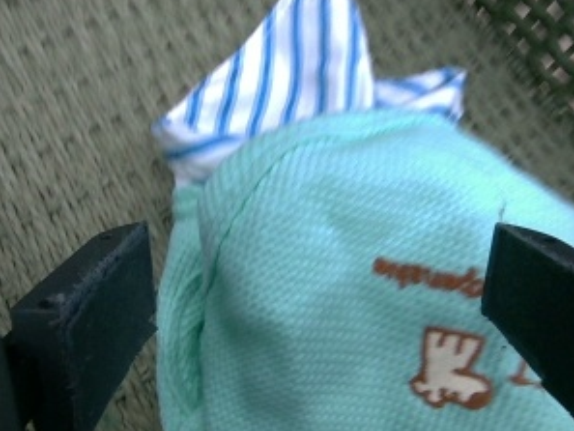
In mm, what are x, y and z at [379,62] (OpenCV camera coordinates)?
(43, -71, 194)

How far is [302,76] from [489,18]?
0.097 meters

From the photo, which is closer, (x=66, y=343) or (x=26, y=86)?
(x=66, y=343)

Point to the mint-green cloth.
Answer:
[375,306]

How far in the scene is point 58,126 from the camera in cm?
17.7

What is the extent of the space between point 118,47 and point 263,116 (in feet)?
0.256

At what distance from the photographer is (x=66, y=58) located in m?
0.187

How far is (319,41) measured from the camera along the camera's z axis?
177mm

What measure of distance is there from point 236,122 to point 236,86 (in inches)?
0.67

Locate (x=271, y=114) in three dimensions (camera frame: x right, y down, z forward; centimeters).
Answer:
(-0.7, -4.1, 17.3)

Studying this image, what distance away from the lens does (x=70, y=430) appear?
6.5cm

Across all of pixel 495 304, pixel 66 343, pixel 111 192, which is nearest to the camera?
pixel 66 343

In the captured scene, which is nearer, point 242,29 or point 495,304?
point 495,304

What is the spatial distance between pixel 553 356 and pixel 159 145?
0.152 meters

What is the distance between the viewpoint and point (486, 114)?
0.190 m

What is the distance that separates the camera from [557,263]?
0.076 metres

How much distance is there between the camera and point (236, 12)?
198 millimetres

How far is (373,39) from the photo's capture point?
0.649 ft
